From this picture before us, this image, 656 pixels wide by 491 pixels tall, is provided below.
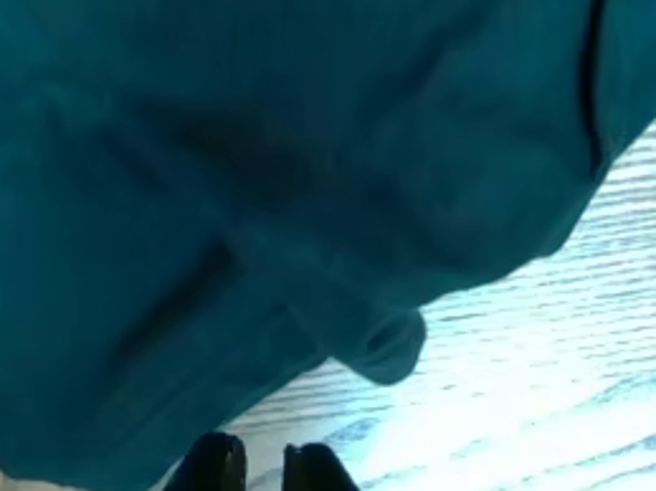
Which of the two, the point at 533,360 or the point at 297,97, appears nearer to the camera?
the point at 297,97

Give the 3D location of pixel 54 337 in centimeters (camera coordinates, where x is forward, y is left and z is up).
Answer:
(23.0, 7.8, -2.6)

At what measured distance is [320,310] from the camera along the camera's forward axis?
22.3 cm

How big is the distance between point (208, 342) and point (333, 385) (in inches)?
1.52

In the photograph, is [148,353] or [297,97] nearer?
[297,97]

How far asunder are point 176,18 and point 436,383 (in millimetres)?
124

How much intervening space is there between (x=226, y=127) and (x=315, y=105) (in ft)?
0.078

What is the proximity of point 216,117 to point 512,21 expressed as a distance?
7.7 cm

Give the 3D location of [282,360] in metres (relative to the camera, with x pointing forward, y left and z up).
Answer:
(0.232, 0.013, -0.032)

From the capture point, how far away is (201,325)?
0.227 meters

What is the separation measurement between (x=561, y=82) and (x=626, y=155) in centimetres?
2.8

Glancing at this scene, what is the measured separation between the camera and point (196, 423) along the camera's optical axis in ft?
0.790

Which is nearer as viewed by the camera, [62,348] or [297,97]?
[297,97]

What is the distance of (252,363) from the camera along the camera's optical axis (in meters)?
0.231

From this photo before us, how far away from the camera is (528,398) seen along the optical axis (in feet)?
0.791

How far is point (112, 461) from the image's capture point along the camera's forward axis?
0.246m

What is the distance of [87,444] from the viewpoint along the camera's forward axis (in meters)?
0.242

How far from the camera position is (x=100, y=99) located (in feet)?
0.682

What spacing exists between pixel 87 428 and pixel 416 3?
15.1 centimetres

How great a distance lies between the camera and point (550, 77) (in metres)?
0.203

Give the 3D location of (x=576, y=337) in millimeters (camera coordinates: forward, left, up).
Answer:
(234, -68, -25)
